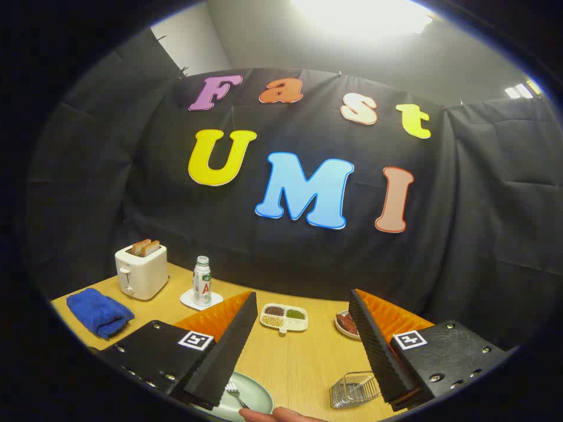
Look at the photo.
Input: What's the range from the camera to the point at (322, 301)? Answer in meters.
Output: 0.686 meters
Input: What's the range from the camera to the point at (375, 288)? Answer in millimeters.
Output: 685 millimeters
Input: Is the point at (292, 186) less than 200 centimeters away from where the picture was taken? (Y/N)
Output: Y
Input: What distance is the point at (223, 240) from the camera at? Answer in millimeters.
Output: 775 millimeters
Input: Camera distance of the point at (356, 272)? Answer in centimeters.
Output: 69.8 centimeters
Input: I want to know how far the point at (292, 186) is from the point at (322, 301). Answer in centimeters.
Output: 54.3 centimeters
